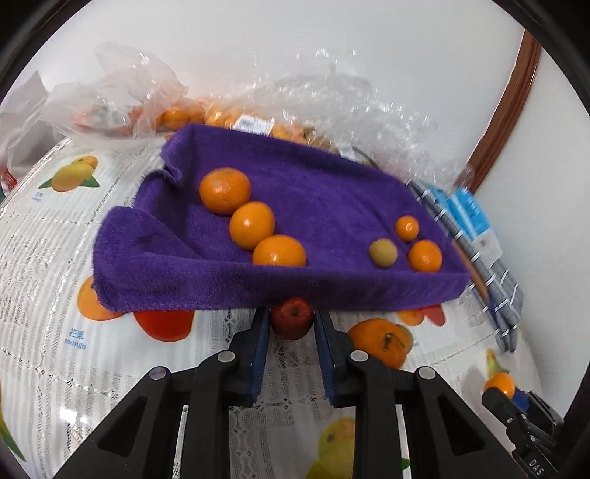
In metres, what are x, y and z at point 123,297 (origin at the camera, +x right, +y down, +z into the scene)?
(-0.091, 0.023, 0.097)

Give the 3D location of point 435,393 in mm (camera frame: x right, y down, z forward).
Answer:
(46, 44, 52)

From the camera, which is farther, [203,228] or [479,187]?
[479,187]

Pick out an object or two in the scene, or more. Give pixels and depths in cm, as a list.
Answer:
- small red fruit [292, 318]: 11.6 cm
- yellowish fruit [384, 252]: 19.4 cm
- purple towel tray [229, 284]: 11.2 cm

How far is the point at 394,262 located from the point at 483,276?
0.19m

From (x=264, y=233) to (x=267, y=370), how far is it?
87 millimetres

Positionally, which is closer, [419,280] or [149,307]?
[149,307]

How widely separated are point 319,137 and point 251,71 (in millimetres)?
182

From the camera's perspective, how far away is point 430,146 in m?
0.46

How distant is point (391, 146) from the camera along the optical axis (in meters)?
0.41

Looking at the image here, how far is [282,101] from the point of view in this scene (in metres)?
0.33

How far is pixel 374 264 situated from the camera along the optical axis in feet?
0.67

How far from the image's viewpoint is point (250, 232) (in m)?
0.15

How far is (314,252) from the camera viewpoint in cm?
18.7

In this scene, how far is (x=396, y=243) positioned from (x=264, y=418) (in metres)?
0.23

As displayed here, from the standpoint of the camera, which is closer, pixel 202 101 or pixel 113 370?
pixel 113 370

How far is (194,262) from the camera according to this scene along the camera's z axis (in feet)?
0.33

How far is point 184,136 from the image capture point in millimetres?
188
